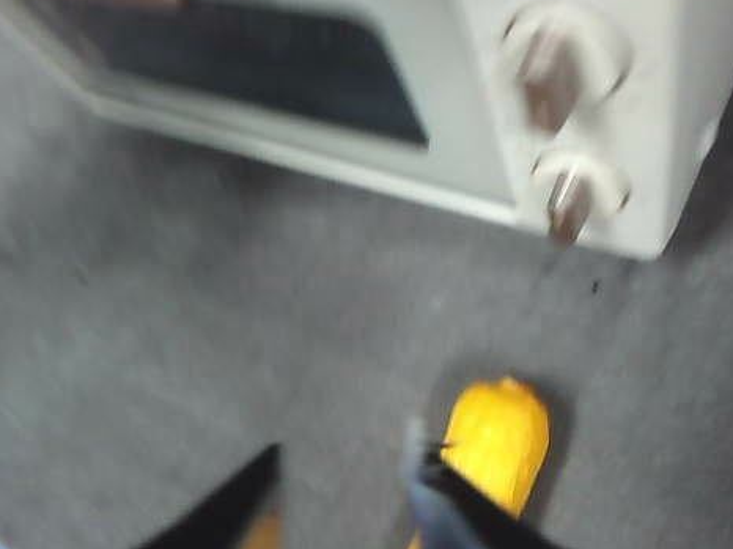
Operator: The corn at (497, 430): nearer than 0.07 meters to the end effector's fingertips?
Robot: Nope
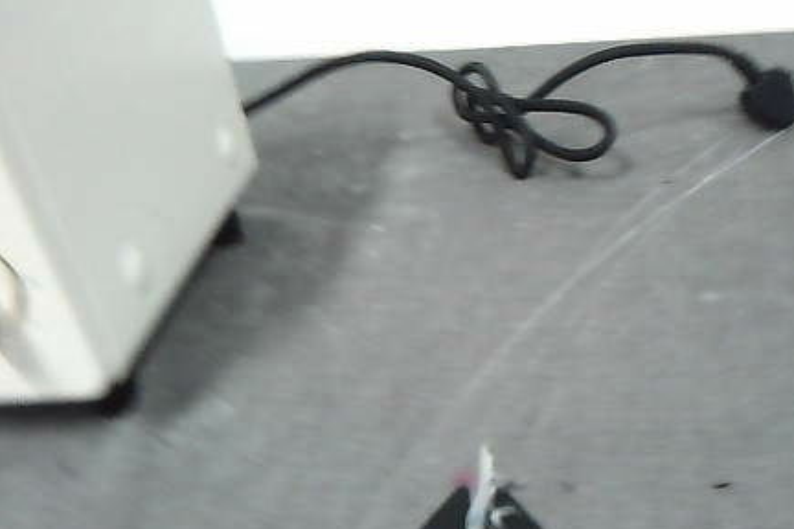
Operator: The oven at (48, 127): nearer than 0.5 meters to the end effector's fingertips?
Robot: Yep
